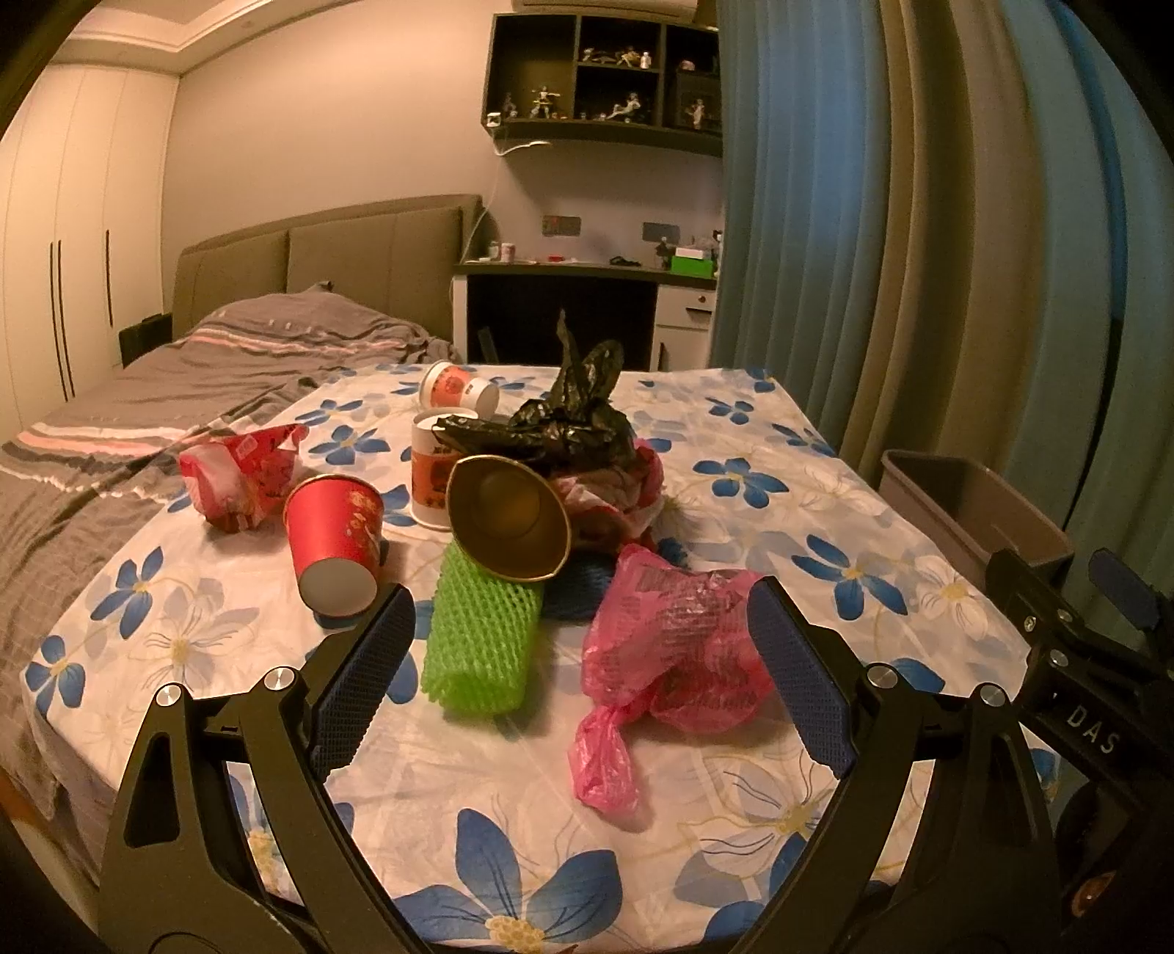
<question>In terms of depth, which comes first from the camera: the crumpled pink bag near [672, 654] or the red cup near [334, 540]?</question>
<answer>crumpled pink bag</answer>
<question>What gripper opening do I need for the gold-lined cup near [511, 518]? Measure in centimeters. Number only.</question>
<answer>8.2</answer>
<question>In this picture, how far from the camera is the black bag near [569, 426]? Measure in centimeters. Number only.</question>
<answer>28.1</answer>
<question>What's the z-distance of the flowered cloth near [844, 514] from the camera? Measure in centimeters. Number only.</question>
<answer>39.3</answer>
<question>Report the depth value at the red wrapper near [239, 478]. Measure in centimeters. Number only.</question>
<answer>29.1</answer>
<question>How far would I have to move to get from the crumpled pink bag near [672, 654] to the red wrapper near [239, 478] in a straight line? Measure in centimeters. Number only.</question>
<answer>35.0</answer>
